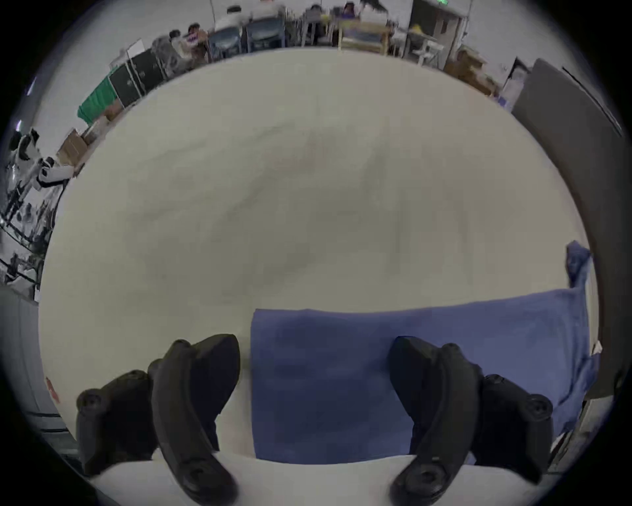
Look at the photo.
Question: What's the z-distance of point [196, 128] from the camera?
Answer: 20.6 cm

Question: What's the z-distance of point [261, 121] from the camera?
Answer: 19.9 cm

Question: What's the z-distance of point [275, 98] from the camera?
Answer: 22.7 cm

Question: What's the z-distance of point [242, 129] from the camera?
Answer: 19.4 cm

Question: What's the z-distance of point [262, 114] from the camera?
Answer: 20.6 cm

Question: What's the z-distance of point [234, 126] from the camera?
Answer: 19.8 cm

